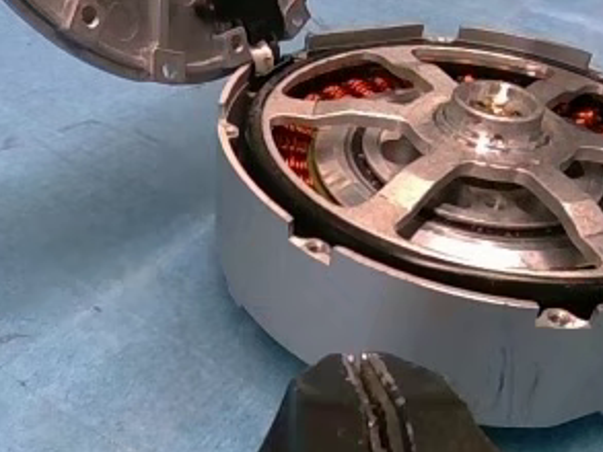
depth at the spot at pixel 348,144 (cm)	14.7
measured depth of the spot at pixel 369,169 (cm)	14.1
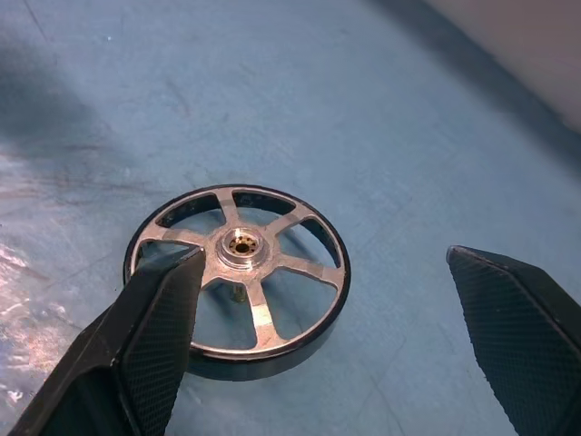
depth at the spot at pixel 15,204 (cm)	14.4
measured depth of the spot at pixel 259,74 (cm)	26.0
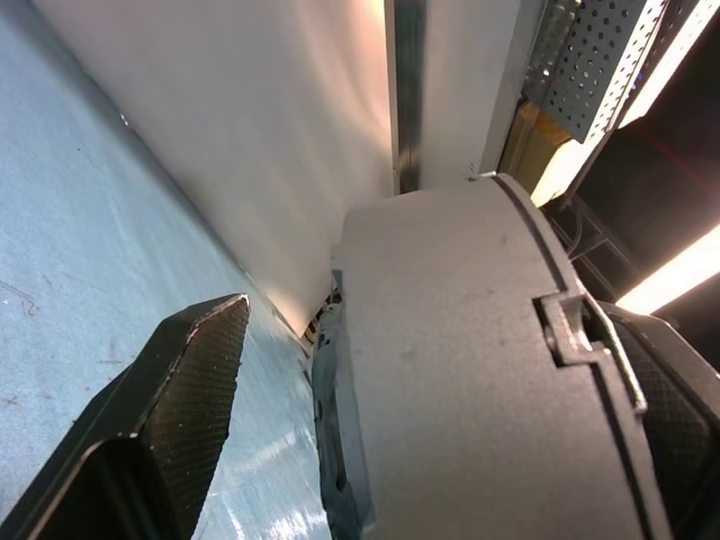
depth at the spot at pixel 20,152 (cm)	25.1
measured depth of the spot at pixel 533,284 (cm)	6.6
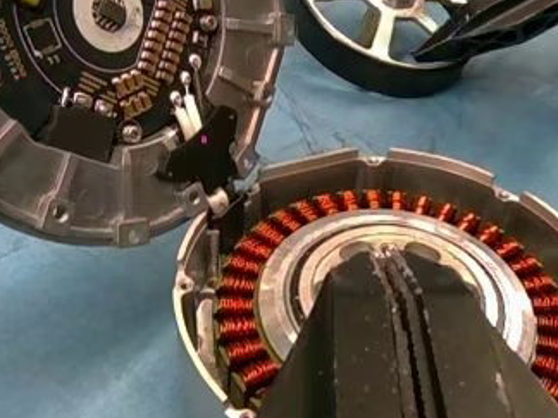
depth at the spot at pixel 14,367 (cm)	15.9
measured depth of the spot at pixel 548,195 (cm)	22.2
